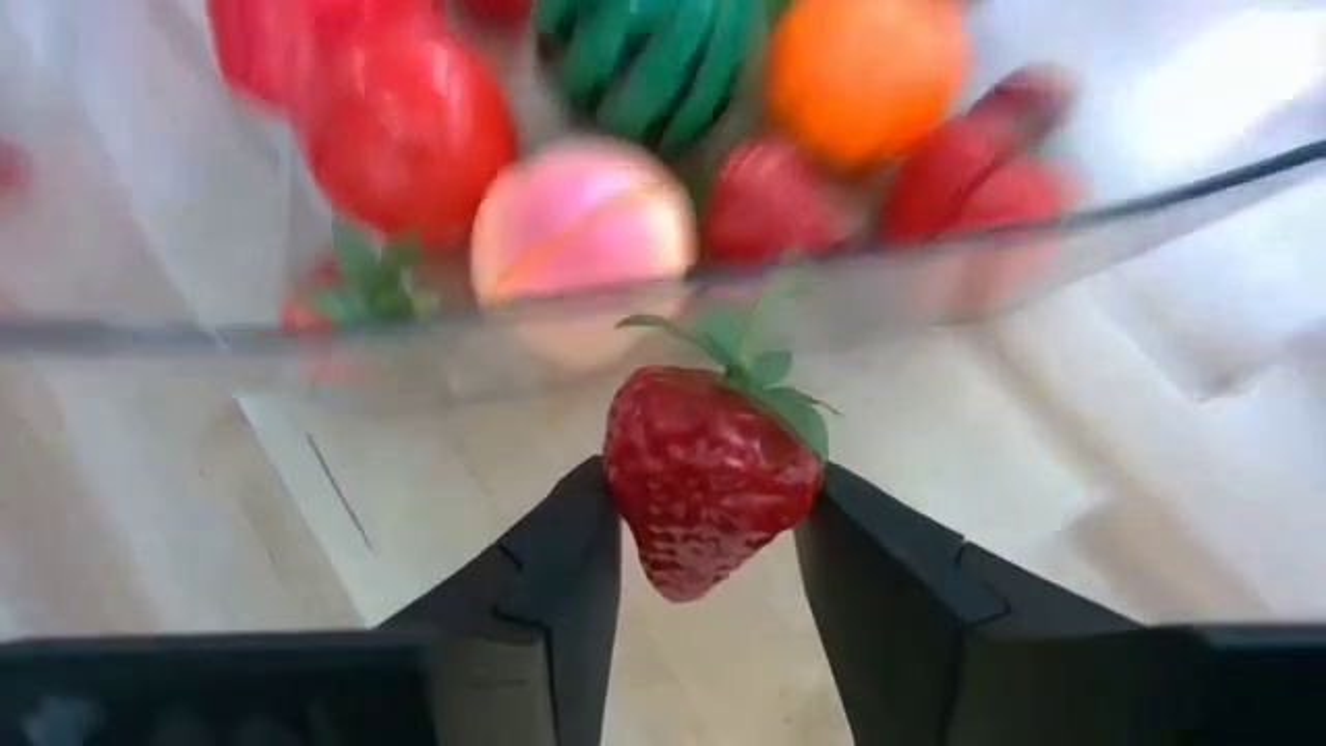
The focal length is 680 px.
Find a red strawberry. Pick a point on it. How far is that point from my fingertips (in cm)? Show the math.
Where the fingertips would meet: pixel (728, 488), depth ≈ 10.9 cm
Red strawberry: pixel (771, 214), depth ≈ 16.6 cm
Forward = object depth - fingertip depth = 16.6 - 10.9 = 5.7 cm
Right of the fingertips ≈ 1.6 cm
Down from the fingertips ≈ -5.8 cm
Straight-line distance = √(forward² + right² + down²) = √(5.7² + 1.6² + (-5.8)²) = 8.3 cm
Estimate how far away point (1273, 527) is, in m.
0.178
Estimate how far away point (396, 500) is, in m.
0.184
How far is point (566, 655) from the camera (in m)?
0.063
